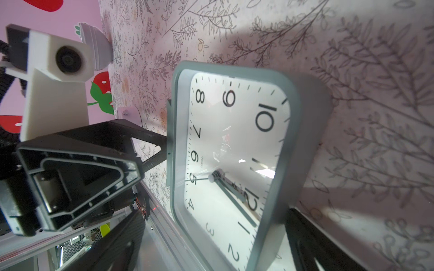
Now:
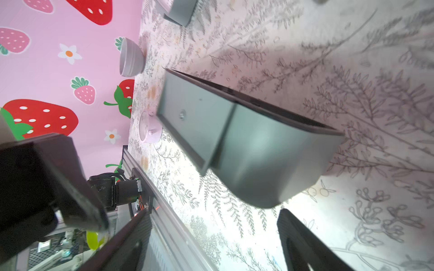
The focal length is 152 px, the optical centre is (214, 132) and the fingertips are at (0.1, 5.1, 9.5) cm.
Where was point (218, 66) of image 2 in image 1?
[181, 43]
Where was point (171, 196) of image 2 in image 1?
[163, 199]
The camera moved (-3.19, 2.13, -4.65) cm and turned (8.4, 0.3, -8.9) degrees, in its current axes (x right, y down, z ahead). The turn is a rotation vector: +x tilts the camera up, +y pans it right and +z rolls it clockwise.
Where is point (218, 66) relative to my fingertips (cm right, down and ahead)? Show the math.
In image 1: (181, 43)
Lens distortion: small
Corrected for the turn = (181, 43) rotated by (-8.4, -0.3, 8.9) degrees = (194, 67)
Disparity in x = 194 - 218 = -24 px
Pixels from centre = 194 - 214 = -20 px
Depth = (focal length * move right - pixels from centre * move ahead) / disparity = (152 * (-3.19) - (-20) * (-4.65)) / (-24) = (-484.88 - 93) / (-24) = -577.88 / (-24) = 24.1 cm
Right of the camera ≈ 0.6 cm
Down from the camera ≈ -9.8 cm
Offset = (right, down, depth) - fingertips = (0.6, -9.8, 24.1) - (0.1, 5.1, 9.5) = (0.5, -14.9, 14.6) cm
Between the fingers? no
